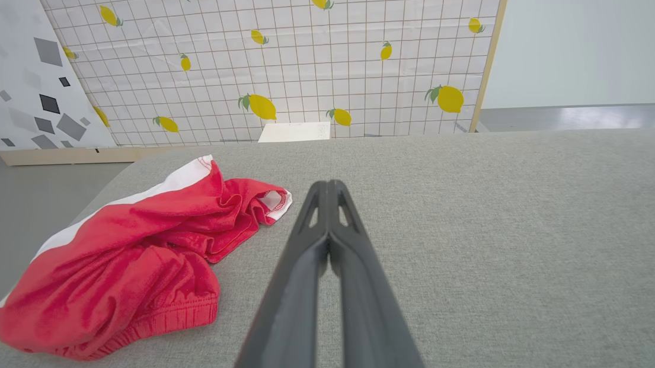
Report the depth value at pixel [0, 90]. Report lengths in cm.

roughly 87.9 cm

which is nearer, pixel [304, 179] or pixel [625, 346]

pixel [625, 346]

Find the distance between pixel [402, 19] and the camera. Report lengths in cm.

roughly 74.3 cm

